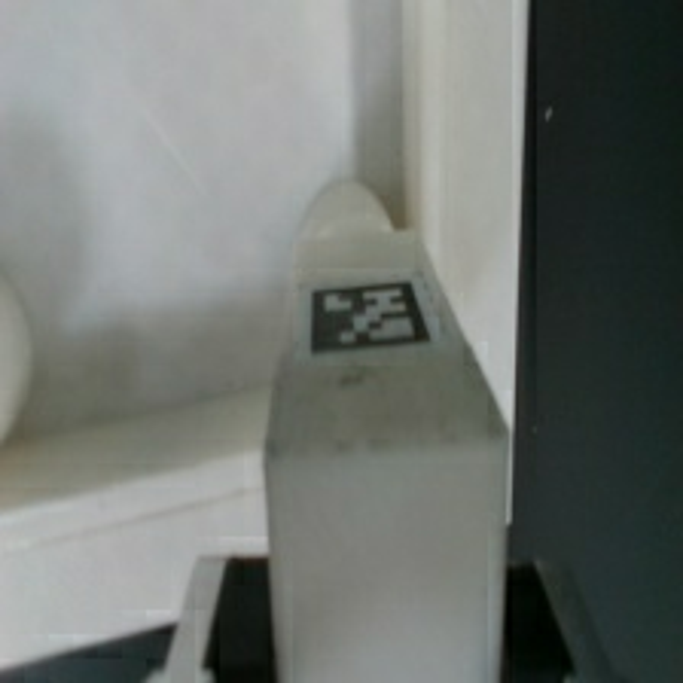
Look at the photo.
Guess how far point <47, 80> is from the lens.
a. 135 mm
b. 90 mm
a
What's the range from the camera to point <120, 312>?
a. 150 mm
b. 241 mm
a
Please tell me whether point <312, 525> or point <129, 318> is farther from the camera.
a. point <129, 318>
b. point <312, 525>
a
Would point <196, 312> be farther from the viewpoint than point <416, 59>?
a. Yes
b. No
a
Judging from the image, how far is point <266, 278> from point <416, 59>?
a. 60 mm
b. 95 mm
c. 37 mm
a
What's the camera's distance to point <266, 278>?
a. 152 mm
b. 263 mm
a
